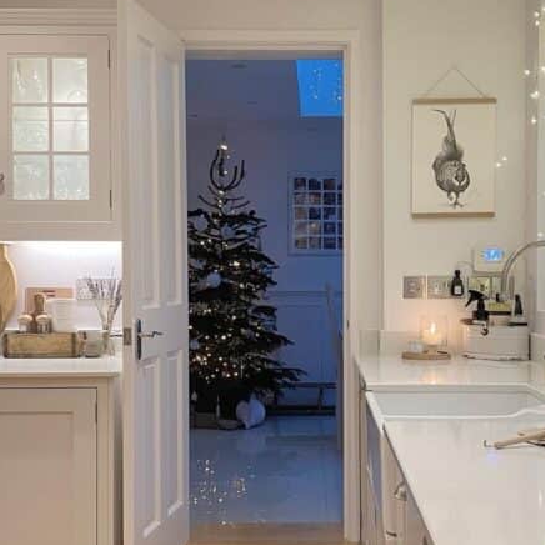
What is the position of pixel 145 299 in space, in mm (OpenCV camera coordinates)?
(-444, 95, 3321)

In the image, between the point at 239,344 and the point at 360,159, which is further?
the point at 239,344

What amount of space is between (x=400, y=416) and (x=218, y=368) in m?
3.98

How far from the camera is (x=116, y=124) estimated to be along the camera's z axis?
3468 millimetres

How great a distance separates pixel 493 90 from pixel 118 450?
6.49ft

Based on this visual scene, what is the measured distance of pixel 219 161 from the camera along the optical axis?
782cm

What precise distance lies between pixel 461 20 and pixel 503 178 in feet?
2.09

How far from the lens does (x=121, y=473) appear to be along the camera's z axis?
3.30 meters

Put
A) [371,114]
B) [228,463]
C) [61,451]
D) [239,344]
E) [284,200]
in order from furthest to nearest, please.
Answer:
[284,200] > [239,344] > [228,463] > [371,114] > [61,451]

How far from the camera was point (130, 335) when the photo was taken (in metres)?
3.10

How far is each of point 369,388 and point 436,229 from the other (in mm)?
1172

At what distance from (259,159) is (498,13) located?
454 cm

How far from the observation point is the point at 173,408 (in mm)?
3655

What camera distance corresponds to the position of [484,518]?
4.07 ft

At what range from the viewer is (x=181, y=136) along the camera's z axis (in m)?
3.79

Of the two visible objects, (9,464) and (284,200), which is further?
(284,200)

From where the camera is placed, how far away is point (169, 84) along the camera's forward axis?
364cm

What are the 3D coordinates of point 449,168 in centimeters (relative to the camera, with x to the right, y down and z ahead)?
(70, -41, 369)

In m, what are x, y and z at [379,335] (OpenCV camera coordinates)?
(0.43, 0.25, 3.72)

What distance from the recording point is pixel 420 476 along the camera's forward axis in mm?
1506

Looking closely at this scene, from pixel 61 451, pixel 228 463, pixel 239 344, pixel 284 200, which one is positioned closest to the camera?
pixel 61 451

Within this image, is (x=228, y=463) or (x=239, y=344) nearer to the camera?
(x=228, y=463)

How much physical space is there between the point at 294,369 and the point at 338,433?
1.32m
